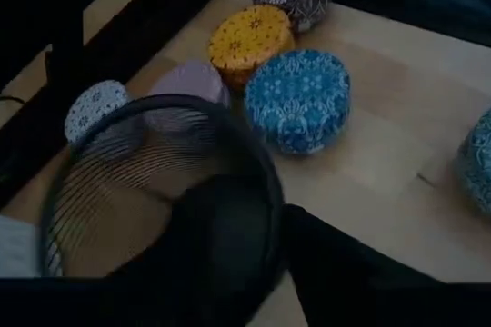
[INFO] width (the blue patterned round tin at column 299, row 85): 0.060 meters
